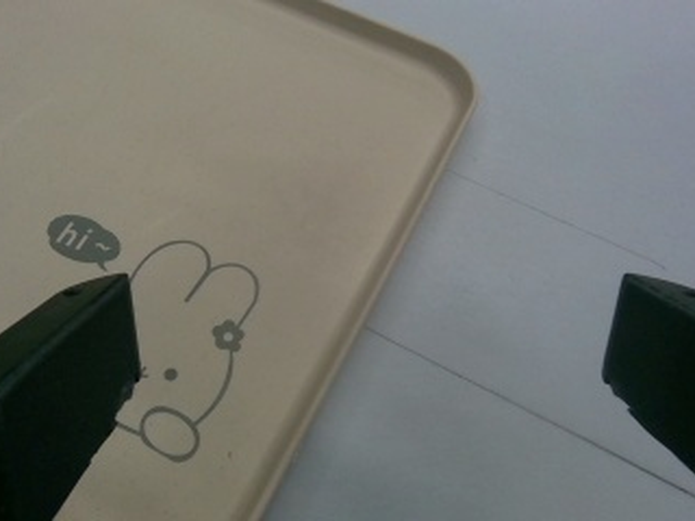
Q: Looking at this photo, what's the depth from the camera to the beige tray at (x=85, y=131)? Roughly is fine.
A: 0.22m
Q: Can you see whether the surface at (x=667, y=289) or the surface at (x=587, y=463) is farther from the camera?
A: the surface at (x=587, y=463)
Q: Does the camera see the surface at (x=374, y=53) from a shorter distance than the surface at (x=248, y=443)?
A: no
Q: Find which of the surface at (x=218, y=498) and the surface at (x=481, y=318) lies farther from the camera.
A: the surface at (x=481, y=318)
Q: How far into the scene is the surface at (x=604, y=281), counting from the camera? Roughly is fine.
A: 0.21m
